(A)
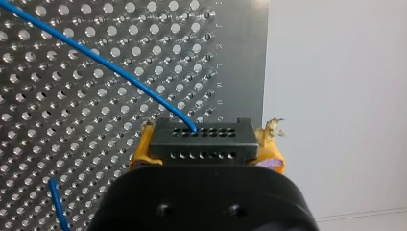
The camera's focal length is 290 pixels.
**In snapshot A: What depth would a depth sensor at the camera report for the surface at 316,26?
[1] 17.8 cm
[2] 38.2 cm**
[2] 38.2 cm

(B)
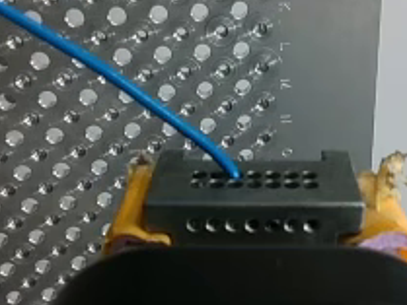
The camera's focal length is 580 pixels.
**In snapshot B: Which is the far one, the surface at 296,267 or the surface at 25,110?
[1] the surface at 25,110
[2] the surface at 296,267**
[1] the surface at 25,110

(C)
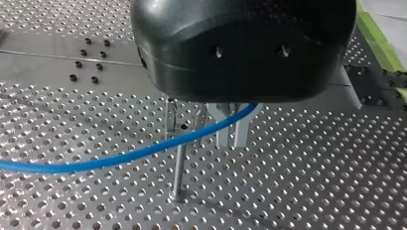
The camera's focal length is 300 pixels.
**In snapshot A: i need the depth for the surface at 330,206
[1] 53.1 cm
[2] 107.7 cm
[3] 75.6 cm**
[1] 53.1 cm

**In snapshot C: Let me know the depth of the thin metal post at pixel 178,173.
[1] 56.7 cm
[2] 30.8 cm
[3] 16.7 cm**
[2] 30.8 cm

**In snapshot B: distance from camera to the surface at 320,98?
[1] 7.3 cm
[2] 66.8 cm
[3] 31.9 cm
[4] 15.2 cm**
[3] 31.9 cm

